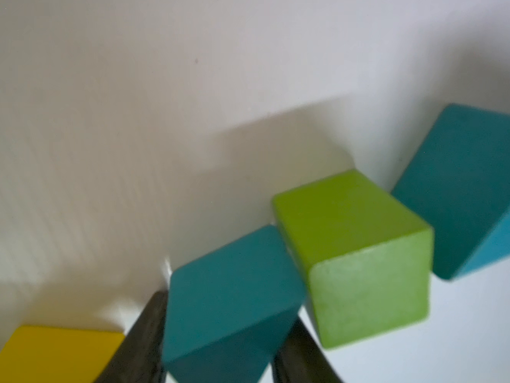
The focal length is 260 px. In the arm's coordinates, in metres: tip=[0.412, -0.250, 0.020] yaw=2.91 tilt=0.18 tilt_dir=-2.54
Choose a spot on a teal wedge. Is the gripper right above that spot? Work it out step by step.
Teal wedge: pixel (231, 289)
Spot straight below the gripper: (221, 305)
Error right in the picture ≈ 0.001 m
Error up in the picture ≈ 0.022 m
Picture right, in the arm's axes = (cos(yaw), sin(yaw)) = (cos(2.91), sin(2.91)) = (-0.973, 0.230)
Picture up, in the arm's axes = (-sin(yaw), cos(yaw)) = (-0.230, -0.973)
Move = error right × picture right + error up × picture up = 0.001 × (-0.973, 0.230) + 0.022 × (-0.230, -0.973) = (-0.006, -0.021) m
Goal = tip + move = (0.412, -0.250) + (-0.006, -0.021) = (0.406, -0.271) m
Distance to move = √((-0.006)² + (-0.021)²) = 0.022 m
Lined up (within 0.02 m)? 0.022 ≥ 0.02, so no
